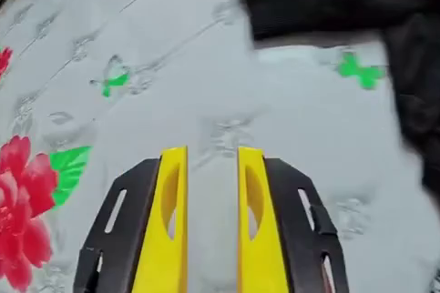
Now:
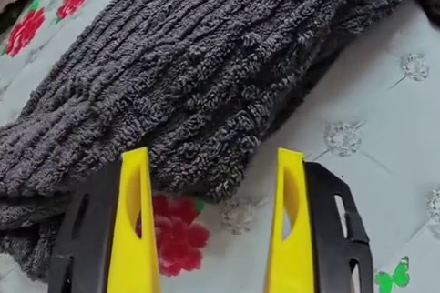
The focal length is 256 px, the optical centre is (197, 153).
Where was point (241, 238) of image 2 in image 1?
out of view
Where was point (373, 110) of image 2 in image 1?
hidden
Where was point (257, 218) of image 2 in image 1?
out of view
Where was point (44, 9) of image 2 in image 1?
out of view
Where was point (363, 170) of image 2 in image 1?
out of view
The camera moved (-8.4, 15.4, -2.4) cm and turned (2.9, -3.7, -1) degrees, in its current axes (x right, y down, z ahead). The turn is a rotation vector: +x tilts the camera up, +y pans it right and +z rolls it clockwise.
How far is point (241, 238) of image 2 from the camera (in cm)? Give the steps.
In image 1: out of view, so can't triangulate
Depth by eye ≈ 20.3 cm
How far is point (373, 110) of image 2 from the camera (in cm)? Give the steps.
In image 1: hidden, so can't triangulate
Depth by eye ≈ 19.1 cm
